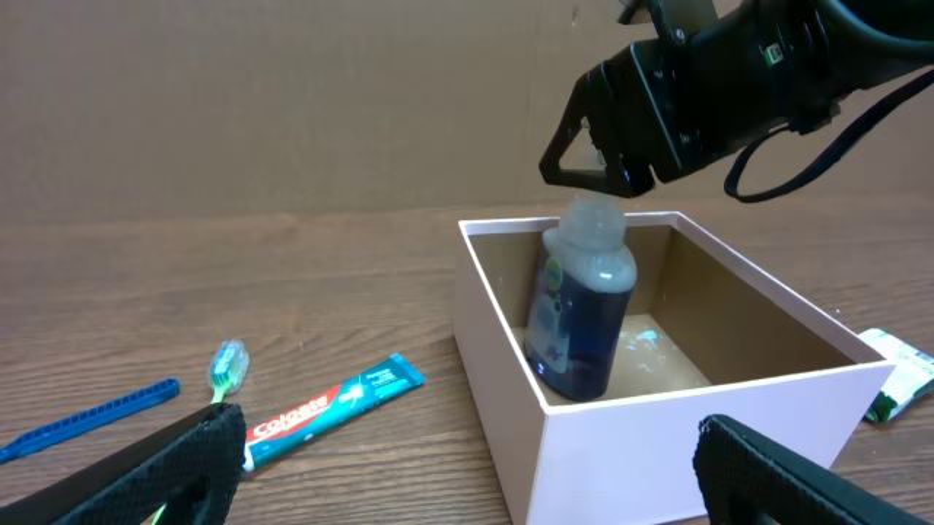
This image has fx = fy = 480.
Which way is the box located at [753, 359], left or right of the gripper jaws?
right

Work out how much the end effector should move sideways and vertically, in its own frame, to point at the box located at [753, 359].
18.1 cm to the right, 11.2 cm down

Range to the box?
about 29.7 cm

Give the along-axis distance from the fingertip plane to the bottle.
about 18.4 cm

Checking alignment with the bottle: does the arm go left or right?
right

